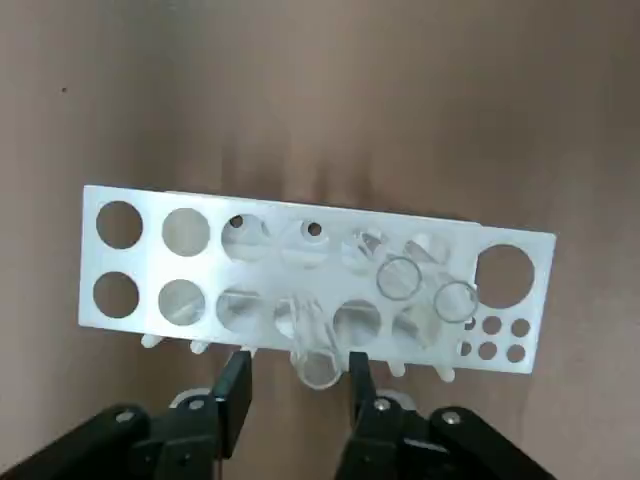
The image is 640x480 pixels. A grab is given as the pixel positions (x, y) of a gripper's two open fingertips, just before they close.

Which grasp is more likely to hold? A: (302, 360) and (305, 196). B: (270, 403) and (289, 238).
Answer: A

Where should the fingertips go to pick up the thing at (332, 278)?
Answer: [[305, 360], [320, 197]]

